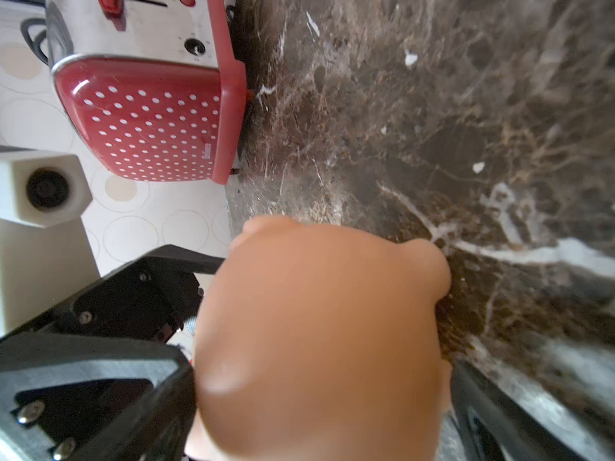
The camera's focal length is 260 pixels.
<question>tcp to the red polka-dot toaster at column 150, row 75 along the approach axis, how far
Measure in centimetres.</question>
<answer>About 22.8 cm</answer>
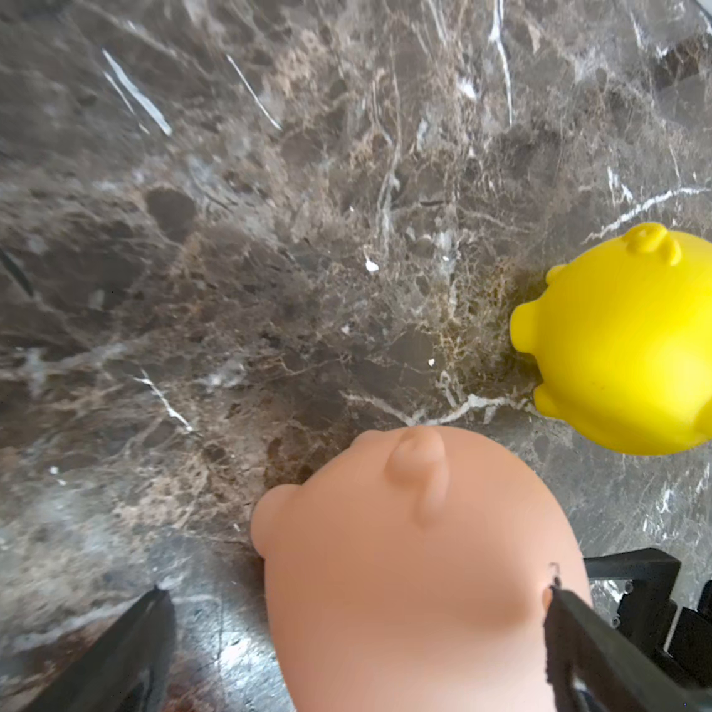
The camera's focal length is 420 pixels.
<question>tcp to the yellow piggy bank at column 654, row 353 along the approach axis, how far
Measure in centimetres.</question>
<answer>About 11.8 cm</answer>
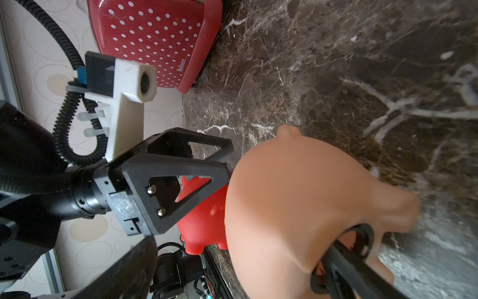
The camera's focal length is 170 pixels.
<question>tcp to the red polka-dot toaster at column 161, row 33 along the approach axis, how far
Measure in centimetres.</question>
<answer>About 26.4 cm</answer>
